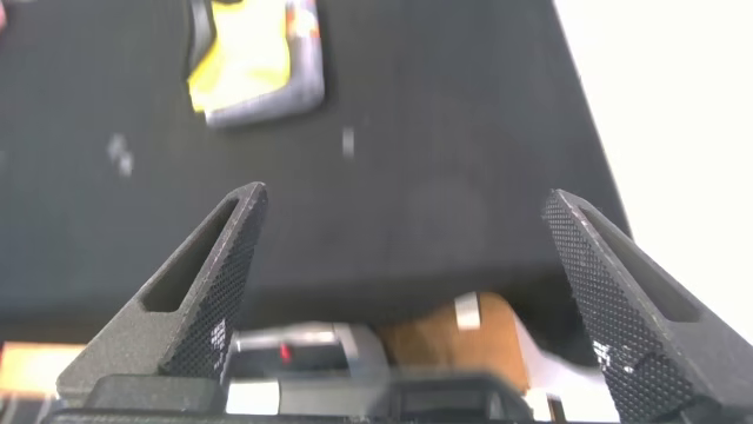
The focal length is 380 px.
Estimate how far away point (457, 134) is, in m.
0.462
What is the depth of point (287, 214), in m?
0.458
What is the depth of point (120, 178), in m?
0.521
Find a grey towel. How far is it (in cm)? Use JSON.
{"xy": [282, 103], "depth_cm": 49.1}
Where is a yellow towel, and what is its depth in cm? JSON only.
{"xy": [241, 66], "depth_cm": 45.8}
